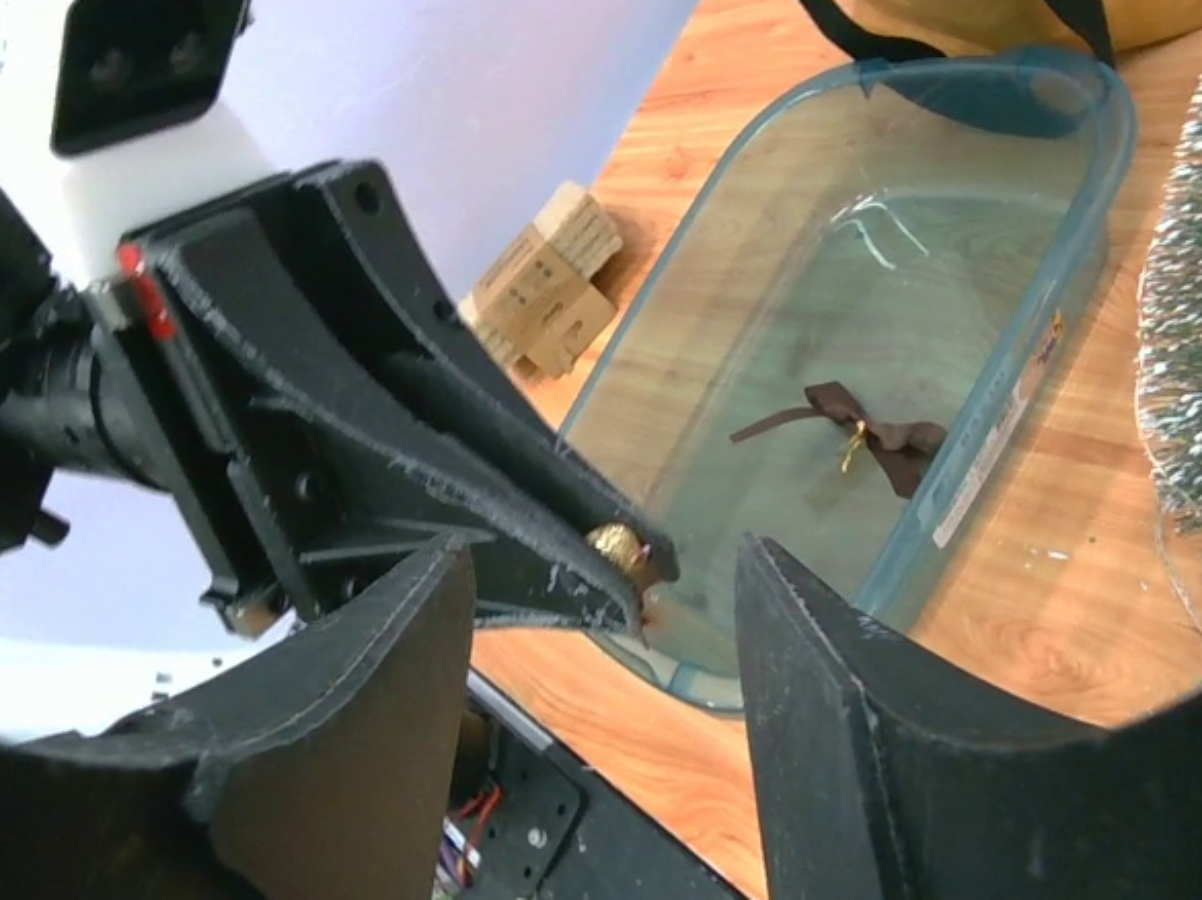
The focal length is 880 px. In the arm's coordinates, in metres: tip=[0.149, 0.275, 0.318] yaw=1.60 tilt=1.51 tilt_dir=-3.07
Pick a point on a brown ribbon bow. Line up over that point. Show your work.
Brown ribbon bow: at (903, 446)
Where the gripper would land: (1093, 854)
Offset right in the picture ≈ -0.030 m
Offset up in the picture ≈ 0.202 m
Picture right, in the arm's axes = (cos(yaw), sin(yaw)) = (cos(1.60), sin(1.60)) = (-0.029, 1.000)
Picture up, in the arm's axes = (-sin(yaw), cos(yaw)) = (-1.000, -0.029)
Move = offset right × picture right + offset up × picture up = -0.030 × (-0.029, 1.000) + 0.202 × (-1.000, -0.029) = (-0.201, -0.036) m
New position = tip + move = (0.149, 0.275) + (-0.201, -0.036) = (-0.052, 0.239) m
Distance to move = √((-0.201)² + (-0.036)²) = 0.204 m
Already lined up (within 0.02 m)? 0.204 ≥ 0.02, so no
